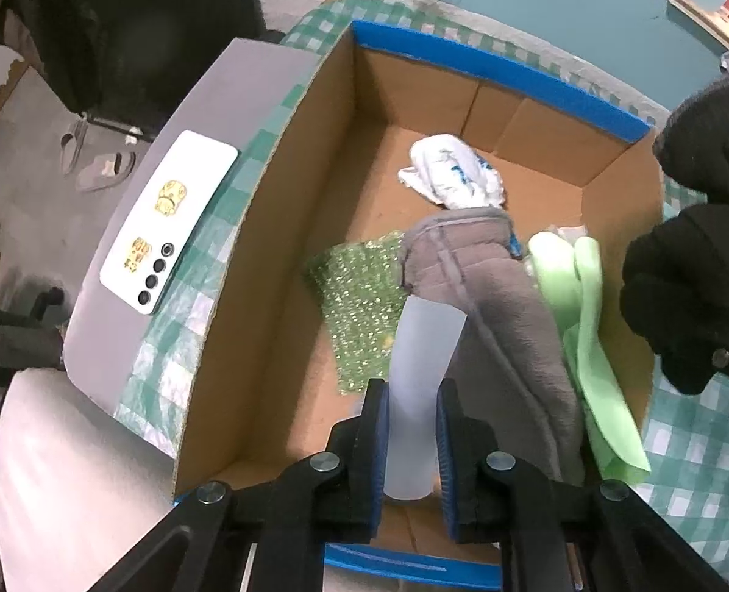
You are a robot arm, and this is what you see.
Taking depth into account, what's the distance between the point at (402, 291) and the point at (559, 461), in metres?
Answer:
0.155 m.
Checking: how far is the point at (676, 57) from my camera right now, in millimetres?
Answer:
477 mm.
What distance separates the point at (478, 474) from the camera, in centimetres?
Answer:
7.7 cm.
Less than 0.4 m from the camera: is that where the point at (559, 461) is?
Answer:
Yes.
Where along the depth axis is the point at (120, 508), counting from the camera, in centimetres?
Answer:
48.5 cm.
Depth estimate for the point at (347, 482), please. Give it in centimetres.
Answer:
7.9 cm.
